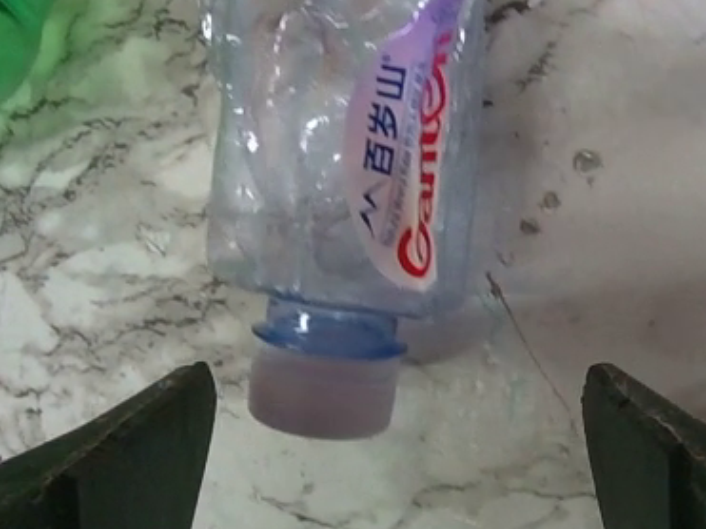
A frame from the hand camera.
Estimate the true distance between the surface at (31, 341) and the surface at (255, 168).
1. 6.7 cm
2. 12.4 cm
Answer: 2. 12.4 cm
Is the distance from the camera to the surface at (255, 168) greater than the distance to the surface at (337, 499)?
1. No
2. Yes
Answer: 1. No
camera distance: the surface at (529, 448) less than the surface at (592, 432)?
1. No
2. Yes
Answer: 1. No
